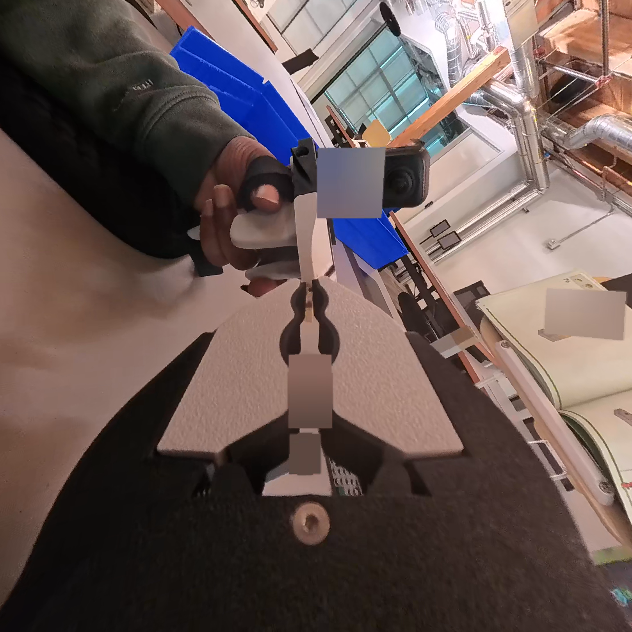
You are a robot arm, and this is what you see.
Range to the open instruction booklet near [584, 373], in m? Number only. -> 0.423
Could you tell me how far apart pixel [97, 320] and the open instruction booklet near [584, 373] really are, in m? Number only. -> 0.542
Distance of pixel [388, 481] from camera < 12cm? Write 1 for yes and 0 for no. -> 1
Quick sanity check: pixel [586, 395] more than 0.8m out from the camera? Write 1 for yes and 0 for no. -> 0
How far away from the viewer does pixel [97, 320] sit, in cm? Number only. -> 18.7
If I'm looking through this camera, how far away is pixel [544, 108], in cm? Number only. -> 412.5
